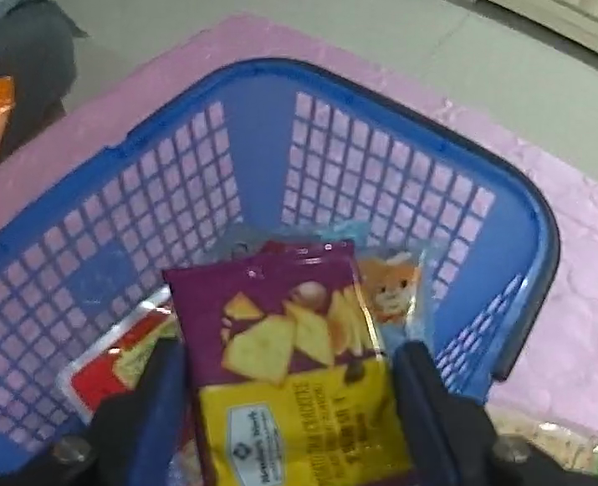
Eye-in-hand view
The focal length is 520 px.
Behind the green-edged packet at [564, 443], at a greater camera distance, sits point [395, 21], by 103.9 centimetres.
In this image, the depth of the red packet at [109, 376] is roughly 23.7 centimetres.
As the crow flies, the red packet at [109, 376] to the green-edged packet at [564, 443] is 24.6 centimetres.
Along the camera's viewing axis, the blue plastic basket at [535, 237] is 18.8 centimetres out.
